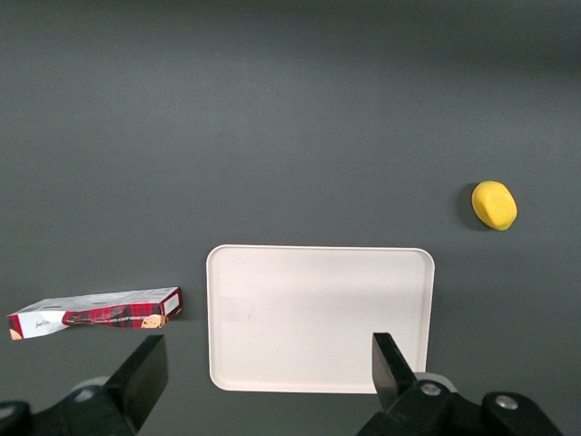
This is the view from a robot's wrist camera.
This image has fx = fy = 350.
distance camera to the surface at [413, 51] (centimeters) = 52.1
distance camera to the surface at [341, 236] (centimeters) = 57.0
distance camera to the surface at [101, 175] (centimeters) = 55.8
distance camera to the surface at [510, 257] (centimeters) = 57.1
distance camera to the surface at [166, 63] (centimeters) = 52.8
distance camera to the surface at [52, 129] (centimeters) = 54.5
